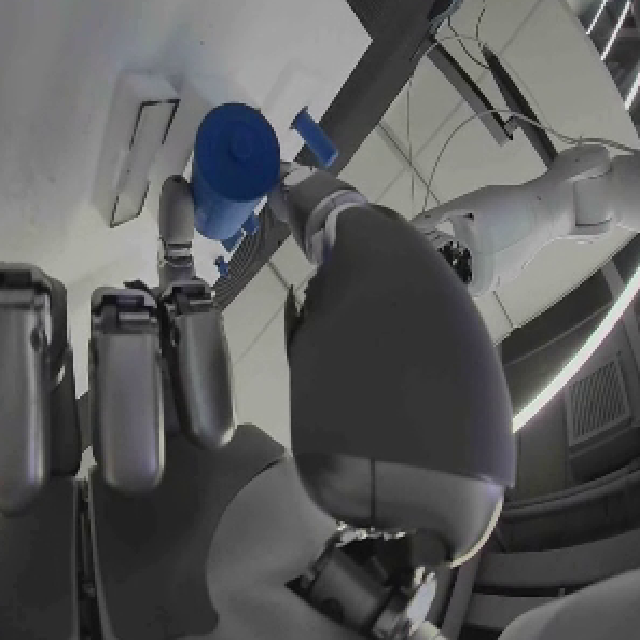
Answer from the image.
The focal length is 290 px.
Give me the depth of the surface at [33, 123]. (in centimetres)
The surface at [33, 123] is at a depth of 4.6 cm.
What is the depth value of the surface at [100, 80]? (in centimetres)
The camera sees the surface at [100, 80] at a depth of 5.8 cm.
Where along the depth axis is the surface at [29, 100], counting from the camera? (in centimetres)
As far as I can tell, the surface at [29, 100] is 4.0 cm from the camera.
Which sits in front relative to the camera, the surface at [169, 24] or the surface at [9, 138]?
Looking at the surface at [169, 24] and the surface at [9, 138], the camera sits closer to the surface at [9, 138].
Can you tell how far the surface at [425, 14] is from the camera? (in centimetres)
From where the picture was taken, the surface at [425, 14] is about 40.8 cm away.
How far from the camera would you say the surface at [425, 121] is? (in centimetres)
As far as I can tell, the surface at [425, 121] is 120.4 cm from the camera.
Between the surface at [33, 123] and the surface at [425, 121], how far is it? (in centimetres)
Measured point to point, the surface at [425, 121] and the surface at [33, 123] are 146.2 cm apart.
